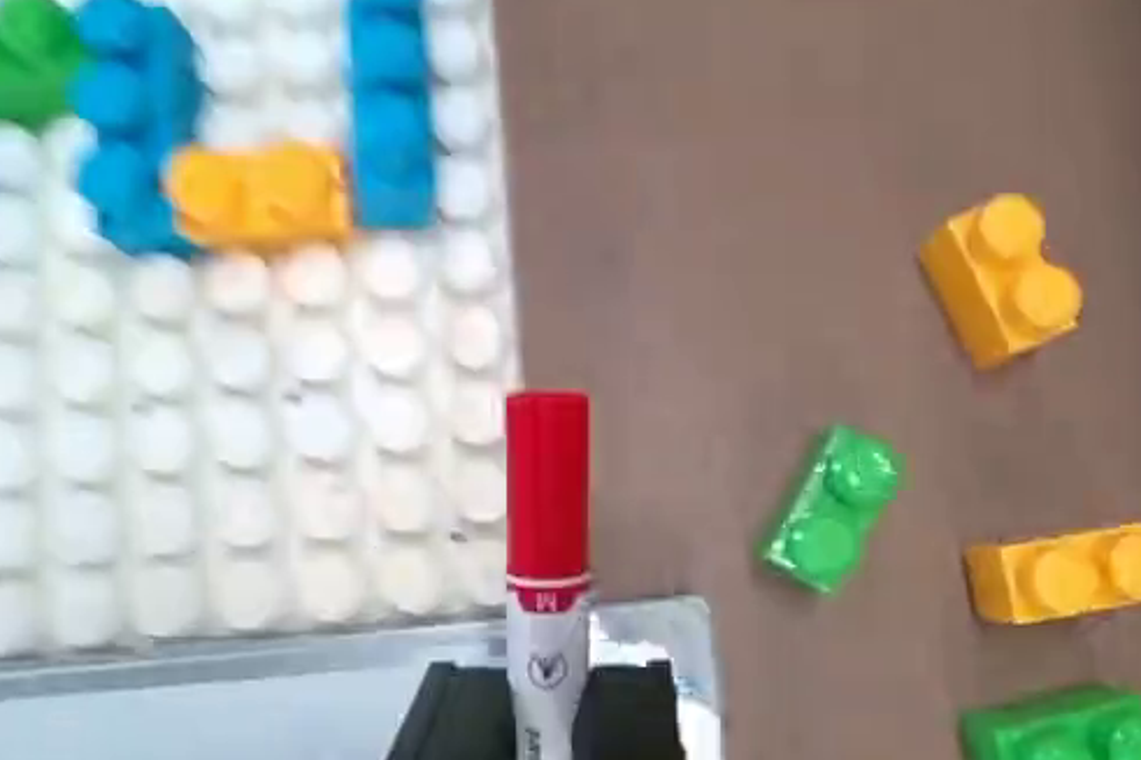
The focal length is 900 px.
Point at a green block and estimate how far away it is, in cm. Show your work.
Location: (849, 479)
Edge pixels: (797, 580), (874, 437)
Size in the image = sqrt((874 - 797)**2 + (580 - 437)**2) = 162 px
True size ~ 6.2 cm
Depth = focal length * true size / size in the image = 900 * 6.2 / 162 = 34.4 cm
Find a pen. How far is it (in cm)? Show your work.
Location: (544, 426)
Edge pixels: (510, 682), (584, 682)
Size in the image = 584 - 510 = 74 px
True size ~ 1.1 cm
Depth = focal length * true size / size in the image = 900 * 1.1 / 74 = 13.4 cm
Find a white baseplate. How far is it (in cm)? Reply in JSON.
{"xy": [122, 452], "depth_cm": 35.4}
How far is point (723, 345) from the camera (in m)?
0.403
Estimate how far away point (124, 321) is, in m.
0.363
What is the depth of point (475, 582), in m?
0.347
